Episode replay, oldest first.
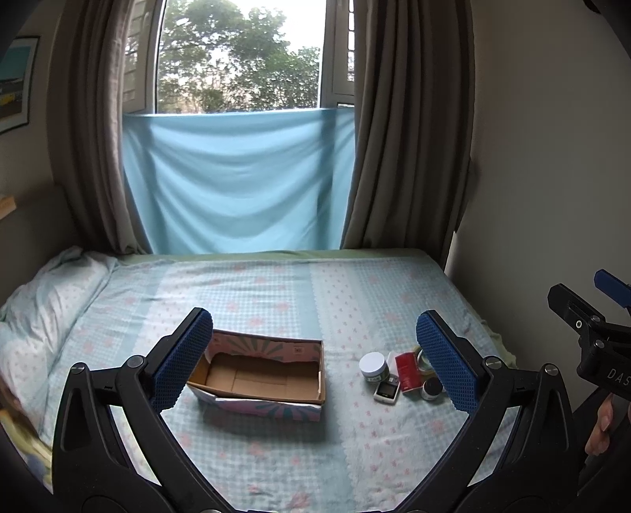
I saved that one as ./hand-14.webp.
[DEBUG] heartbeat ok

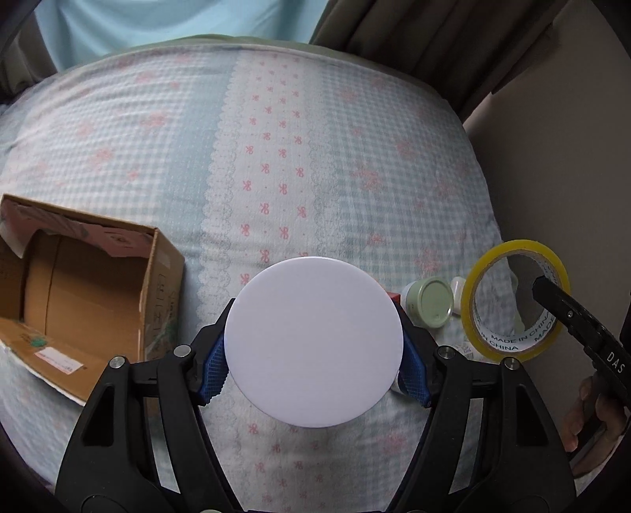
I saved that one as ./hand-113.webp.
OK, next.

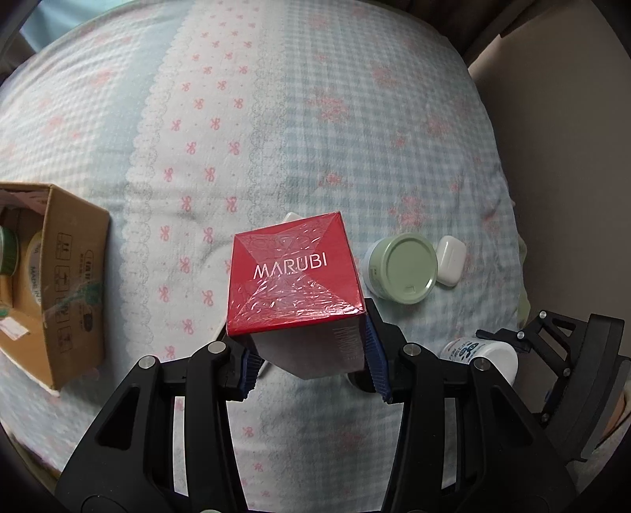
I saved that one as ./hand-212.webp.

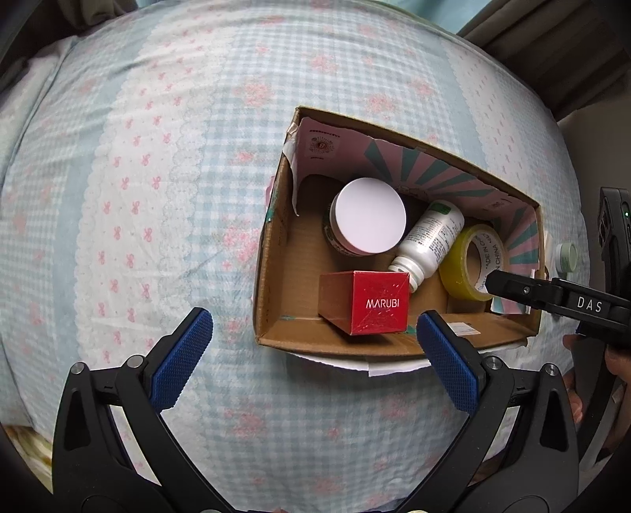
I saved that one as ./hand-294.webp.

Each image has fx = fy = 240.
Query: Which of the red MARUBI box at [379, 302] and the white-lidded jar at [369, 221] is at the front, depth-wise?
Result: red MARUBI box
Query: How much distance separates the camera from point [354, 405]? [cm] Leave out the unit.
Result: 23.1
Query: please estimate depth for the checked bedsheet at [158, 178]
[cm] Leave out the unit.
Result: 23.1
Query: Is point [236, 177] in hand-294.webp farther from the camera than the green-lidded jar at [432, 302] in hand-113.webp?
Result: No
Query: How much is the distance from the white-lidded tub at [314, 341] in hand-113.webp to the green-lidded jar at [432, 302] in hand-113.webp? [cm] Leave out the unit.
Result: 25.7
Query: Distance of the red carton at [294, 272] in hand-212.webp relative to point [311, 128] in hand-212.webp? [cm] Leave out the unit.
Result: 22.5
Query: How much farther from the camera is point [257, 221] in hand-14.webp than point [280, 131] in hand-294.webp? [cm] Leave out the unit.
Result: 97.1
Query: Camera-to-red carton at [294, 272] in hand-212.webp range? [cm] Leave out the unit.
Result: 7.6
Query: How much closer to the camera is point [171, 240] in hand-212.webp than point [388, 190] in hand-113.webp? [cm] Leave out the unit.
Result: 15.5
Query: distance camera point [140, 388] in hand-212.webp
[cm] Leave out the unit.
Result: 4.9
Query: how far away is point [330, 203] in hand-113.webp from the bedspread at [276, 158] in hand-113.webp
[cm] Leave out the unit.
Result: 10.1
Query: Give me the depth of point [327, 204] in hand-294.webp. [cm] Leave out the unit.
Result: 25.6
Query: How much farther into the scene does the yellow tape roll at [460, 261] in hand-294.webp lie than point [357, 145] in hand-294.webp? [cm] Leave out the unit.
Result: 3.8
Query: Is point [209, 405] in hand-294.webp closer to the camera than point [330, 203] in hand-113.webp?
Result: Yes
